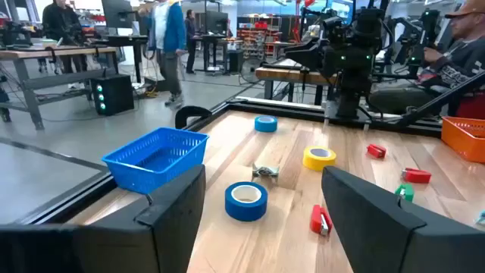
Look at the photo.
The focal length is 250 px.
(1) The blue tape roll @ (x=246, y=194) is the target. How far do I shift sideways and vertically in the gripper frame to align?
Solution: left by 0.7 centimetres and down by 14.5 centimetres
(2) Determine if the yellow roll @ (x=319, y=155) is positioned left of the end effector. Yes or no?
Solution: no
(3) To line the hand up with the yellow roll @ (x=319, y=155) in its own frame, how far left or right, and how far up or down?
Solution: right by 14.1 centimetres and down by 14.3 centimetres
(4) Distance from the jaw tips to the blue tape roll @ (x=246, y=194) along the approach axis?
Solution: 21.8 centimetres
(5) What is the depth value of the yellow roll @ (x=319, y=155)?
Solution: 49.5 centimetres
